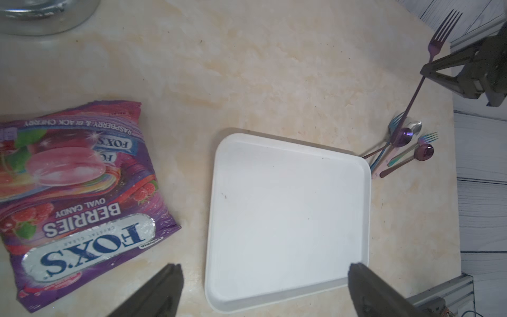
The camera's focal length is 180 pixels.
Distance between end-effector fingertips and the candy bag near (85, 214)?
1) 17 cm
2) 25 cm

1

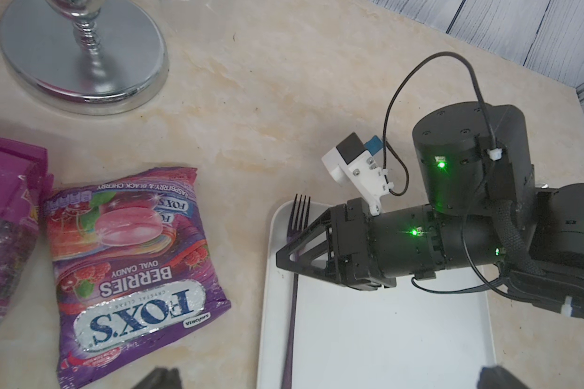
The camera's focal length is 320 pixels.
Distance between end-effector fingertips and the white tray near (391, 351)?
1) 197 cm
2) 30 cm
3) 105 cm
4) 56 cm

2

